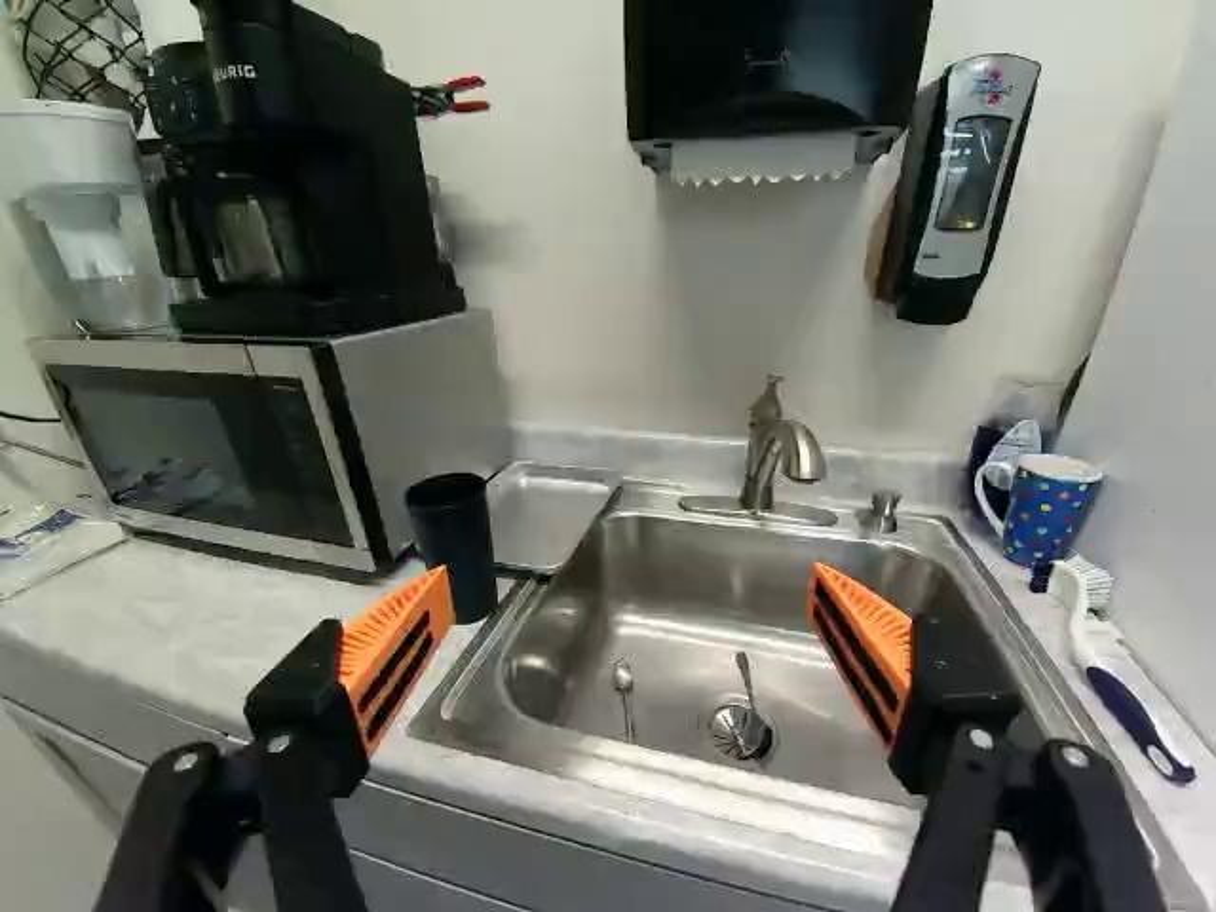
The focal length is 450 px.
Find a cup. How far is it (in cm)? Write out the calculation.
Location: (1053, 493)
Endpoints: (1008, 556), (1058, 456)
Span in the image = sqrt((1058 - 1008)^2 + (556 - 456)^2) = 112 px
Real span: about 14.9 cm
Distance from the camera = focal length * real span / span in the image = 450 * 14.9 / 112 = 59.9 cm
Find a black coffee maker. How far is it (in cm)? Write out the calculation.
Location: (289, 200)
Endpoints: (149, 194), (416, 137)
Span in the image = sqrt((416 - 149)^2 + (194 - 137)^2) = 273 px
Real span: about 33.4 cm
Distance from the camera = focal length * real span / span in the image = 450 * 33.4 / 273 = 55.1 cm
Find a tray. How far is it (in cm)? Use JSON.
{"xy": [542, 504], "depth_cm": 80.3}
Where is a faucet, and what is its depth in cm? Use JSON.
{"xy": [766, 451], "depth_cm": 66.3}
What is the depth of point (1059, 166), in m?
0.566
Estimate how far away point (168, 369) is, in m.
0.519
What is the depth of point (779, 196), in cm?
66.8
